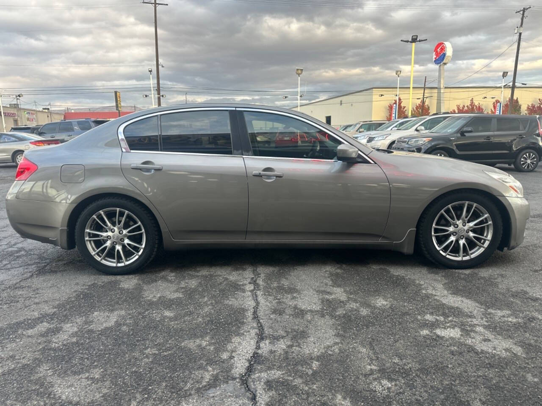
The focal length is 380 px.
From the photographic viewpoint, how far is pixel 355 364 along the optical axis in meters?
2.19

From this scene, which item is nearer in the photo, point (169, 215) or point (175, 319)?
point (175, 319)

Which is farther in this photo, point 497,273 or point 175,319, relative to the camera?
point 497,273

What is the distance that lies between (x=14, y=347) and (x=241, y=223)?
1904mm

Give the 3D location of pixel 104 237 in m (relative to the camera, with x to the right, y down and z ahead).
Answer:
(-1.56, 0.32, 3.57)

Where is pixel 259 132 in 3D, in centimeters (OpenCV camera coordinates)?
(-11, -67, 359)

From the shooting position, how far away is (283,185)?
3.46 m

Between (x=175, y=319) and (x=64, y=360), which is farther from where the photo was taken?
(x=175, y=319)

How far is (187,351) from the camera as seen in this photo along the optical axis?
2334mm

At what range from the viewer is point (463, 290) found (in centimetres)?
321

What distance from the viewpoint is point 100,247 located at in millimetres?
3596

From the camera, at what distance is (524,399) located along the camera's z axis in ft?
6.20

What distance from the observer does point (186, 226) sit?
3.55m

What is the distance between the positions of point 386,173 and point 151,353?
2483 mm

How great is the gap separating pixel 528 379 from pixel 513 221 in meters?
2.00

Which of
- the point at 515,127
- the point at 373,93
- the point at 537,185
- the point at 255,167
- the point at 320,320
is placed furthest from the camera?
the point at 373,93

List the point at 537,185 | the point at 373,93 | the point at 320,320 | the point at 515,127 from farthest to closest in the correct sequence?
the point at 373,93
the point at 515,127
the point at 537,185
the point at 320,320

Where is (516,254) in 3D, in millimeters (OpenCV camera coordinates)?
(2659, 562, 4117)

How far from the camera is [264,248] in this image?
12.6 feet

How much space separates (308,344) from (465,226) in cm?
217

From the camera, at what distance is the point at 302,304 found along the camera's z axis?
117 inches

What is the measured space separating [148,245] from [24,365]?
150cm

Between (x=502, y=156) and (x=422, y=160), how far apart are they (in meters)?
8.90
